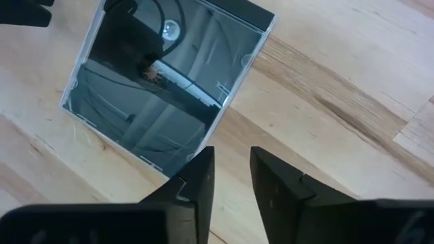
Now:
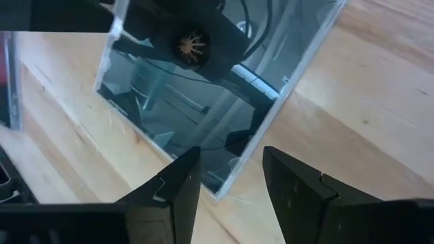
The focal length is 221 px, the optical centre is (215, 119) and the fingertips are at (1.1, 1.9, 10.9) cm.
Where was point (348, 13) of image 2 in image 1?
[258, 61]
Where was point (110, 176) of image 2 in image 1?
[74, 182]
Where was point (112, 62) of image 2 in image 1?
[80, 82]
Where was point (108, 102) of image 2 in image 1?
[76, 116]
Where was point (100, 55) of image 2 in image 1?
[66, 75]
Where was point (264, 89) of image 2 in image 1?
[199, 95]
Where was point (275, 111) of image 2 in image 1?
[217, 118]
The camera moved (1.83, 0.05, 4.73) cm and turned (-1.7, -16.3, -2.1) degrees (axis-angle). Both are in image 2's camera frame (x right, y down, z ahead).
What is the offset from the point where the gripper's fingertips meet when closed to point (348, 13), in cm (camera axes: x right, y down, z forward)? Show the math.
In image 1: (258, 61)
Lens distortion: small
With the camera's turn undone = (258, 61) rotated by (1.7, 16.3, 2.1) degrees = (332, 50)
Disparity in y = 50 - 13 = 37 px
Pixels from centre = 50 - 119 = -69 px
Depth = (focal length · move down - pixels from centre · move ahead) / disparity = (221 · 0.05 - (-69) · 4.73) / 37 = (11.05 - (-326.37)) / 37 = 337.42 / 37 = 9.1 cm
Right of the camera = (x - centre x) · depth / focal length = (348 - 215) · 9.1 / 221 = 5.5 cm
Down from the camera = (y - centre y) · depth / focal length = (13 - 119) · 9.1 / 221 = -4.4 cm
Offset = (right, down, depth) - fingertips = (5.5, -4.4, 9.1) - (1.1, 1.9, 10.9) = (4.4, -6.3, -1.8) cm
Between the fingers? no
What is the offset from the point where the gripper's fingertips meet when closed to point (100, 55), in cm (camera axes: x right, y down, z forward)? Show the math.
In image 1: (66, 75)
Lens distortion: small
With the camera's turn undone = (66, 75) rotated by (1.7, 16.3, 2.1) degrees = (145, 71)
Disparity in x = 145 - 100 = 45 px
Pixels from centre = 145 - 215 = -70 px
Depth = (focal length · move right - pixels from centre · move ahead) / disparity = (221 · 1.83 - (-70) · 4.73) / 45 = (404.43 - (-331.1)) / 45 = 735.53 / 45 = 16.3 cm
Right of the camera = (x - centre x) · depth / focal length = (100 - 215) · 16.3 / 221 = -8.5 cm
Down from the camera = (y - centre y) · depth / focal length = (55 - 119) · 16.3 / 221 = -4.7 cm
Offset = (right, down, depth) - fingertips = (-8.5, -4.7, 16.3) - (1.1, 1.9, 10.9) = (-9.6, -6.6, 5.4) cm
Between the fingers? no
